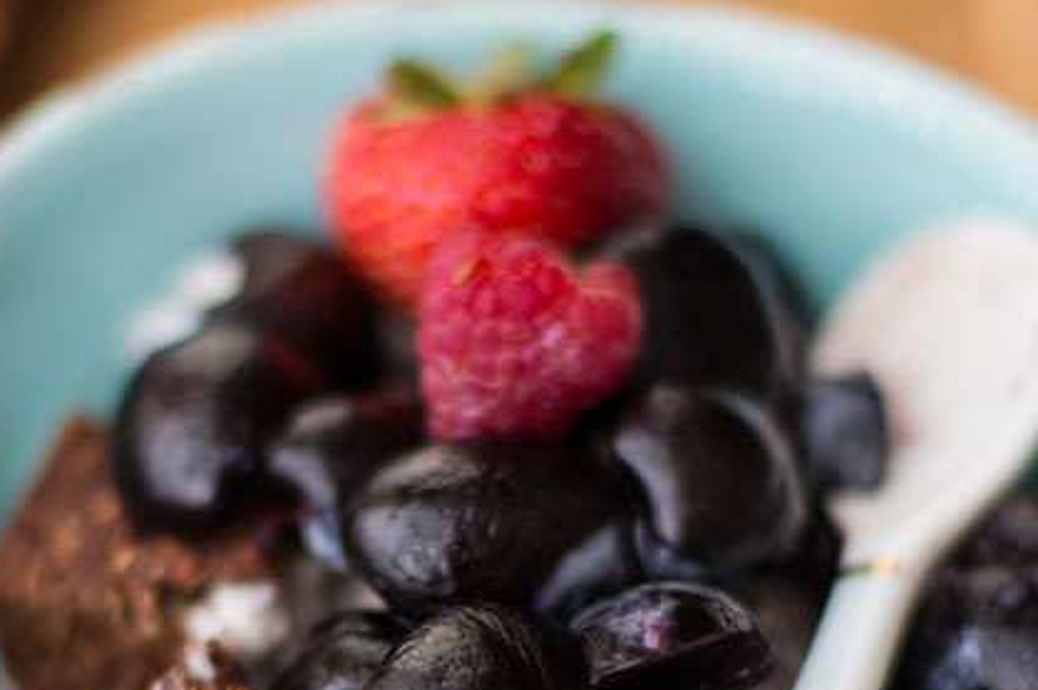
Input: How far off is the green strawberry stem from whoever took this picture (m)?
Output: ~0.271 m
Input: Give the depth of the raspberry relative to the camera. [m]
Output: ~0.238 m
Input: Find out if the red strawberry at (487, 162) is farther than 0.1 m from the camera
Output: yes
